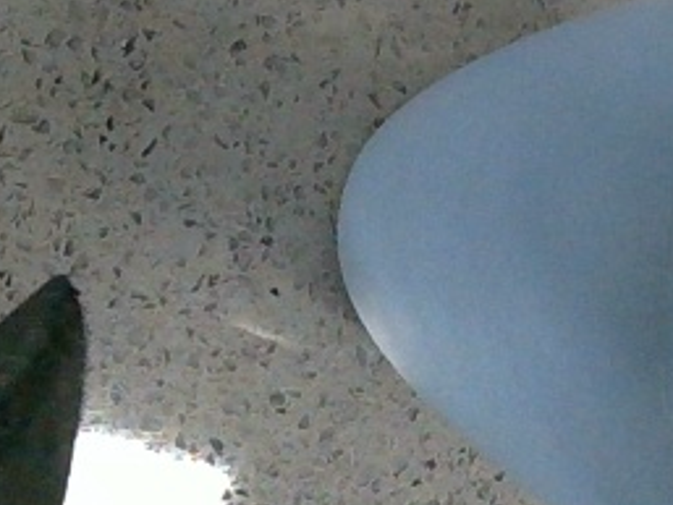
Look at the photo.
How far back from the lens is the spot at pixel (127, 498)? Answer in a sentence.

The camera is separated from the spot at pixel (127, 498) by 0.18 m.

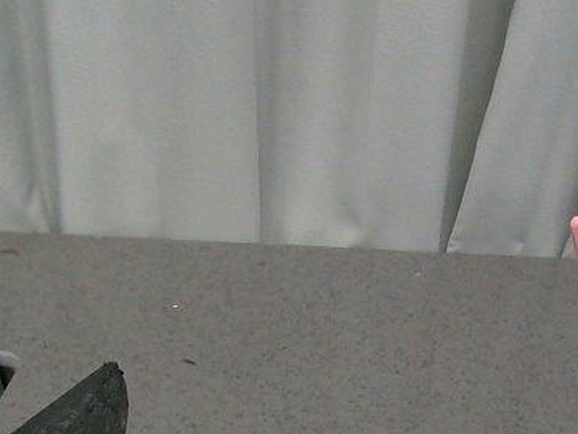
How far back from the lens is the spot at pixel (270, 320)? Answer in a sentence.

The camera is separated from the spot at pixel (270, 320) by 0.55 m.

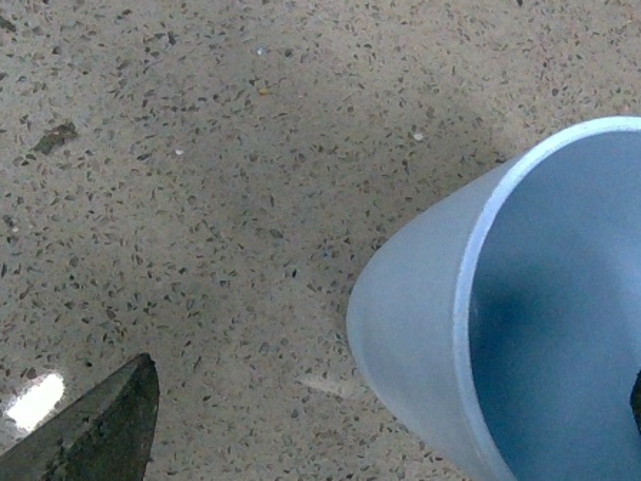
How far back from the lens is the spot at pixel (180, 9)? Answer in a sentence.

The camera is separated from the spot at pixel (180, 9) by 0.19 m.

